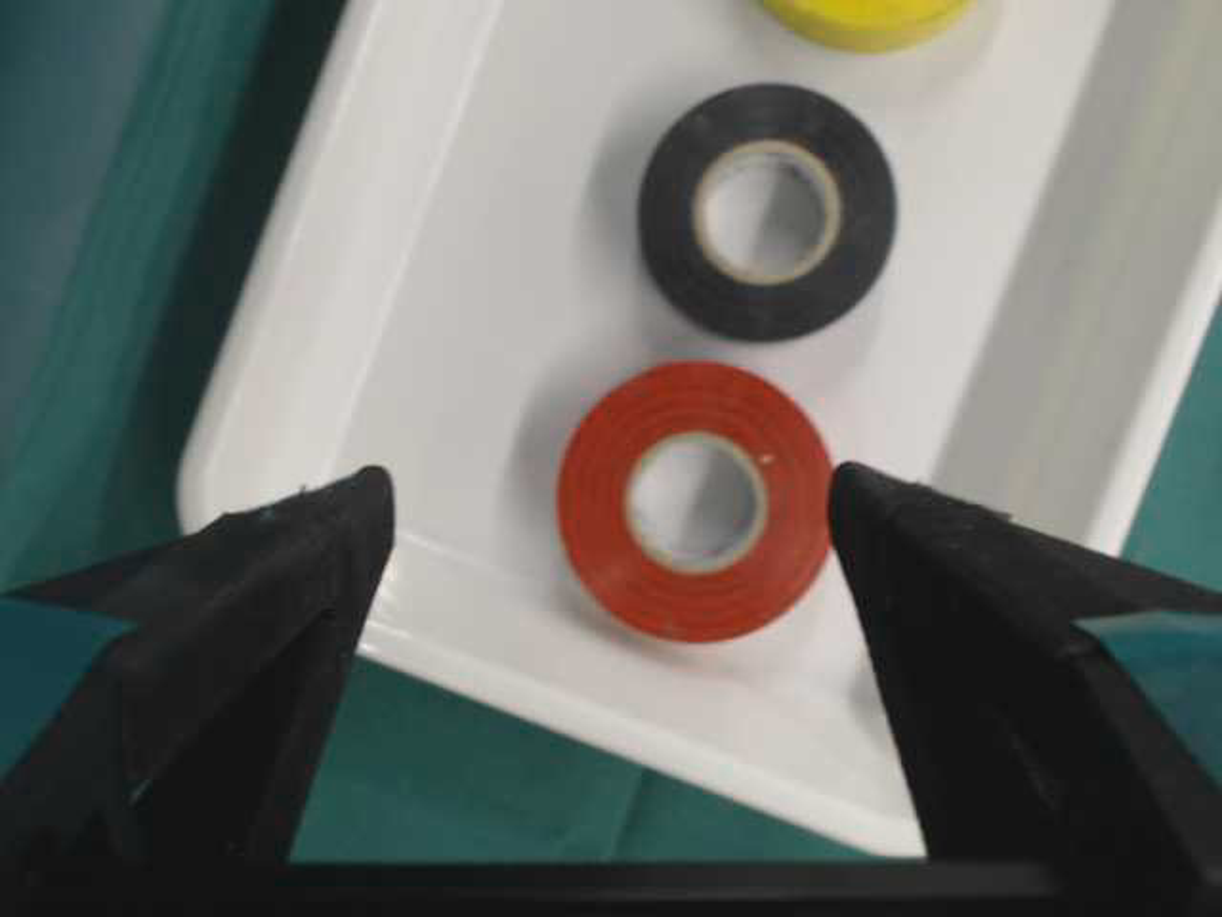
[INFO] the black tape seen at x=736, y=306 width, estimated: 65 millimetres.
